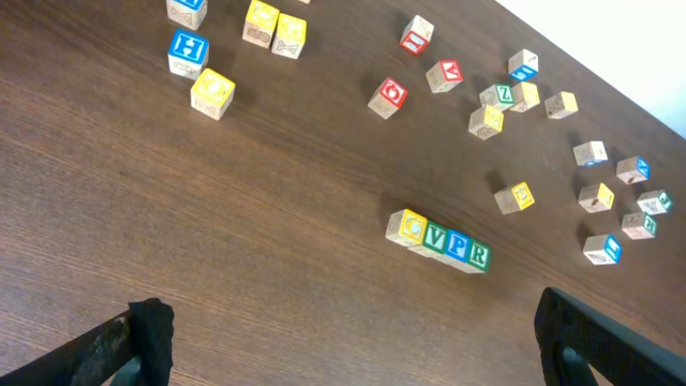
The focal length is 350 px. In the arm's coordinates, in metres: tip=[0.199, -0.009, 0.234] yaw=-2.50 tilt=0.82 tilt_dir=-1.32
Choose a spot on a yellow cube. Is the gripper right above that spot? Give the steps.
Yellow cube: pixel (212, 89)
Spot straight below the gripper: (239, 299)
Offset right in the image: about -0.044 m
Offset up in the image: about 0.187 m
Image right, in the arm's axes = (cos(yaw), sin(yaw)) = (cos(-2.50), sin(-2.50)) = (-0.801, -0.598)
Image up, in the arm's axes = (-sin(yaw), cos(yaw)) = (0.598, -0.801)
Move = offset right * image right + offset up * image up = -0.044 * (-0.801, -0.598) + 0.187 * (0.598, -0.801) = (0.147, -0.123) m
New position = tip + move = (0.199, -0.009) + (0.147, -0.123) = (0.346, -0.132) m
Distance to move = sqrt(0.147^2 + (-0.123)^2) = 0.192 m
Lined up (within 0.02 m)? 0.192 >= 0.02, so no
